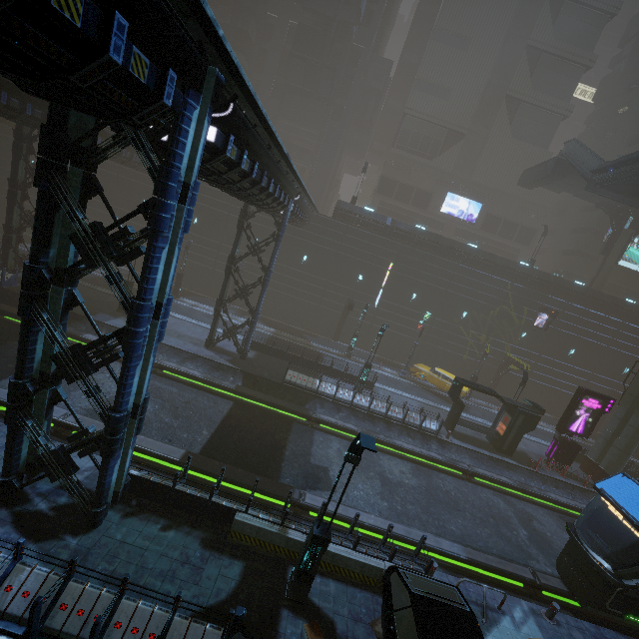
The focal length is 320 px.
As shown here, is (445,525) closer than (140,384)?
No

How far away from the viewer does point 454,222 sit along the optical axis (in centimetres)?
4591

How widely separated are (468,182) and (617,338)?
26380 mm

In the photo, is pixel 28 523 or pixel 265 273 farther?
pixel 265 273

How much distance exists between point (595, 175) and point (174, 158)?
31094mm

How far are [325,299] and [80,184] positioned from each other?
27394 mm

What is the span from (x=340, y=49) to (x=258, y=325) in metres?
35.9

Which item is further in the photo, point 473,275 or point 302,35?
point 302,35

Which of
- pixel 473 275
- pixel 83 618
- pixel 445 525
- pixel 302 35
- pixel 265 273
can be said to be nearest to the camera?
pixel 83 618

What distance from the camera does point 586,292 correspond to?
3312 centimetres

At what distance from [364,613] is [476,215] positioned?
157 ft

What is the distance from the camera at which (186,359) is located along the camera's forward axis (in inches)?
814

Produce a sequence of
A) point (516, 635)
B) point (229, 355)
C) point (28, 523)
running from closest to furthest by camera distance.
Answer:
point (28, 523) → point (516, 635) → point (229, 355)

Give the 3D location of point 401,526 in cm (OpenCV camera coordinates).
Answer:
(338, 851, 1312)

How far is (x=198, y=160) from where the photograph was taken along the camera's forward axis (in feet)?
24.6

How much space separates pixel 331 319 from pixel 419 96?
33470 mm

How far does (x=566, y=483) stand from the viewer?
2112cm

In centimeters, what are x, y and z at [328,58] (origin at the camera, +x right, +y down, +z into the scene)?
(118, -3261, 3991)

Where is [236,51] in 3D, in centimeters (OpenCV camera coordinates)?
(-1067, -3430, 4088)

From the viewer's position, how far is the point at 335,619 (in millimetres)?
8680

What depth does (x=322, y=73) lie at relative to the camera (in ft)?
132

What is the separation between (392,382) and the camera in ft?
92.6

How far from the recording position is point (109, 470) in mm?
8477
